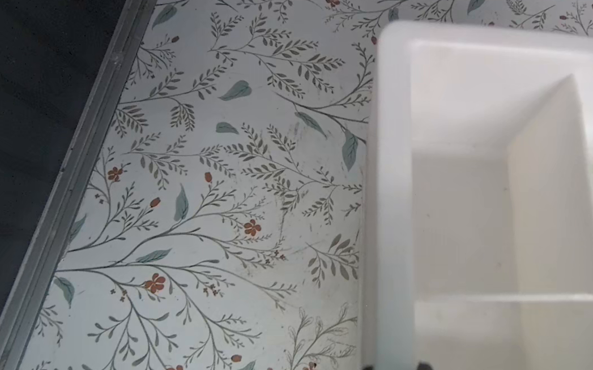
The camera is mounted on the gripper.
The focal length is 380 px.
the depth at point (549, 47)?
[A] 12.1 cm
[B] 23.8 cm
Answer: A
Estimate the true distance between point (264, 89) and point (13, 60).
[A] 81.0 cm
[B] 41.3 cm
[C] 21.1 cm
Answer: C
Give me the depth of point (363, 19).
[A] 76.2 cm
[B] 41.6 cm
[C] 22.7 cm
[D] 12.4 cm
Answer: B
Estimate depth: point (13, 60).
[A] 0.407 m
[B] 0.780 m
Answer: A
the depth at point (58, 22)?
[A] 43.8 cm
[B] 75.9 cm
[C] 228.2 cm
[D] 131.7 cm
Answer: A
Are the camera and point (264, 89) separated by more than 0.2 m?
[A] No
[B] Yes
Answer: B
